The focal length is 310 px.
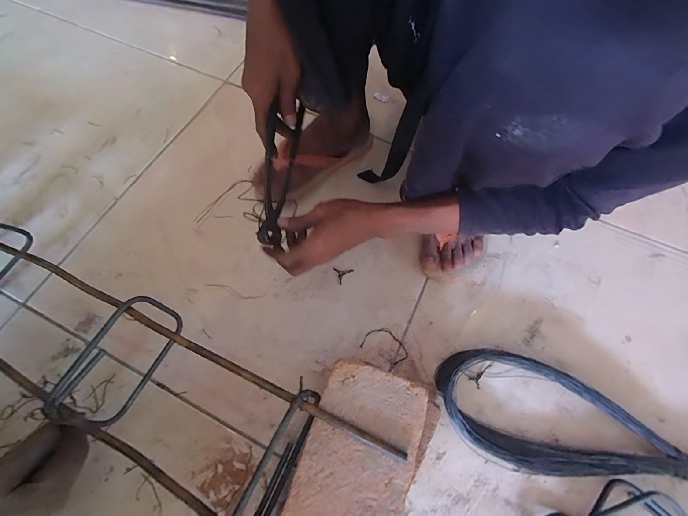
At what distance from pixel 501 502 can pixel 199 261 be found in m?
0.492

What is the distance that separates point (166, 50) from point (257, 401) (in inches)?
27.71

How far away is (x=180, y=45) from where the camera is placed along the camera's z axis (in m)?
0.643

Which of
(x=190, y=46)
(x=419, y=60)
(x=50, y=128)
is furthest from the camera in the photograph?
(x=190, y=46)

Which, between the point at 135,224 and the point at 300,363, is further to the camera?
the point at 135,224

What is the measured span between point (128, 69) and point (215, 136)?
253mm

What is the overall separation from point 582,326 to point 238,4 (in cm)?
88.1

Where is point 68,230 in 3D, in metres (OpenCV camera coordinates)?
(-0.418, -0.042, 0.474)

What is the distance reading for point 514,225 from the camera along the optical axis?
1.105ft

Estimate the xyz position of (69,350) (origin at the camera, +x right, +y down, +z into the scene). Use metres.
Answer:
(-0.359, 0.121, 0.407)

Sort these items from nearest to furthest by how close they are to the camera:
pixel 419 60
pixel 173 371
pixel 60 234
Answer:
pixel 419 60 < pixel 173 371 < pixel 60 234

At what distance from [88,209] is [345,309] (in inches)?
17.11

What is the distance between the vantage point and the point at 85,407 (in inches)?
14.97

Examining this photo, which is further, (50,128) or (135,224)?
(50,128)

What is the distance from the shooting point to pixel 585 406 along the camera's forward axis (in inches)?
15.32

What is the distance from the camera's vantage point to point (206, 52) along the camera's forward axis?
2.123 ft

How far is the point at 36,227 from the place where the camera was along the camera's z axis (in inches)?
18.32

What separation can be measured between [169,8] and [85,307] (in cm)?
63.4

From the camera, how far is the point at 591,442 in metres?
0.373

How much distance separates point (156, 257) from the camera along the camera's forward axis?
46.5cm

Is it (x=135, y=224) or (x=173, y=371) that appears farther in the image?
(x=135, y=224)

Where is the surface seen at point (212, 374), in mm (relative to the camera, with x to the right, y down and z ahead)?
(-171, 152, 404)

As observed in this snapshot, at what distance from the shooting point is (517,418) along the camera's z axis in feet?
1.263
